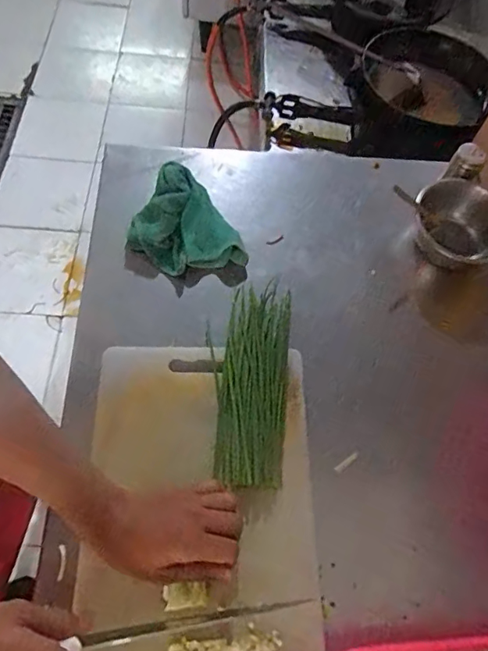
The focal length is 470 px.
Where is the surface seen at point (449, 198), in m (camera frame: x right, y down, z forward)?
(0.277, -0.172, 0.626)

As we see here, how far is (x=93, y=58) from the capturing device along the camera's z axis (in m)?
1.853

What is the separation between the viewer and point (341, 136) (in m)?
1.002

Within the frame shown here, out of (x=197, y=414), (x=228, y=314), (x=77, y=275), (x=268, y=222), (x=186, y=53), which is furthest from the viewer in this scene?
(x=186, y=53)

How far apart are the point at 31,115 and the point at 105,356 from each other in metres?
1.571

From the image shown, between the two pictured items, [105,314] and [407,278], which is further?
[407,278]

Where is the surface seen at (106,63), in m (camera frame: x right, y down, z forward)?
(-0.548, -1.044, 1.808)

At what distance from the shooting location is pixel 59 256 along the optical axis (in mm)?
1464

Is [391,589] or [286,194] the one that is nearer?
[391,589]

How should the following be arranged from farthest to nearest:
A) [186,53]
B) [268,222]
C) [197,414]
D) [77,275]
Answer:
[186,53] → [77,275] → [268,222] → [197,414]

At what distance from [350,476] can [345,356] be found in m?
0.146

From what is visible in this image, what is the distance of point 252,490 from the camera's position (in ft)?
1.593

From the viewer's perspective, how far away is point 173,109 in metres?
1.711

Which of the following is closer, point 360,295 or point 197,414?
point 197,414

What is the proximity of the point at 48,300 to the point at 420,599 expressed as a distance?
1221 millimetres

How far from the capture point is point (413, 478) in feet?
1.913

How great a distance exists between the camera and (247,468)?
0.493 m

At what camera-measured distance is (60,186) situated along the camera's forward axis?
1591mm

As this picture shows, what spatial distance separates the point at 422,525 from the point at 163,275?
423mm

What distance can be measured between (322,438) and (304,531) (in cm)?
14.6

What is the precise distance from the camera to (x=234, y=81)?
1.785m

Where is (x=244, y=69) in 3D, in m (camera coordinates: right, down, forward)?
(0.000, -0.968, 1.711)

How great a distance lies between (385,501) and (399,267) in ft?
0.954
